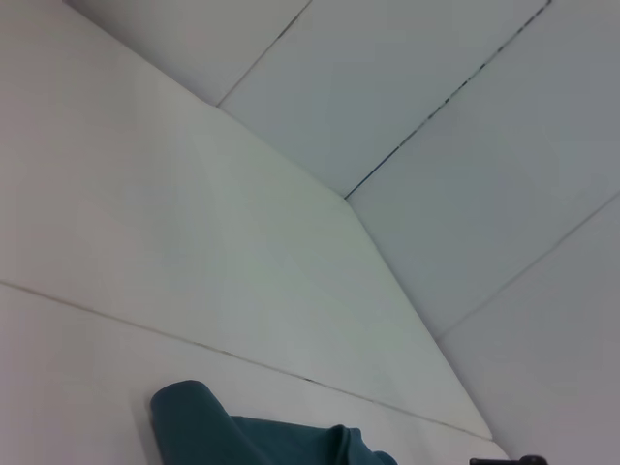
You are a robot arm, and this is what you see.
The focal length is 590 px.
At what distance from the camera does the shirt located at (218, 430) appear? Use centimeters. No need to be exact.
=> 39 centimeters
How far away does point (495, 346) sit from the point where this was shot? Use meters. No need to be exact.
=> 0.95 meters
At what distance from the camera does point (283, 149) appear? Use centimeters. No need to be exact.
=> 109 centimeters
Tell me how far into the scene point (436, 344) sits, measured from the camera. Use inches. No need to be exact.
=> 40 inches
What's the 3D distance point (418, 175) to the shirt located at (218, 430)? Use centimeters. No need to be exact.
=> 84 centimeters
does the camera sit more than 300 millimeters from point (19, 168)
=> Yes
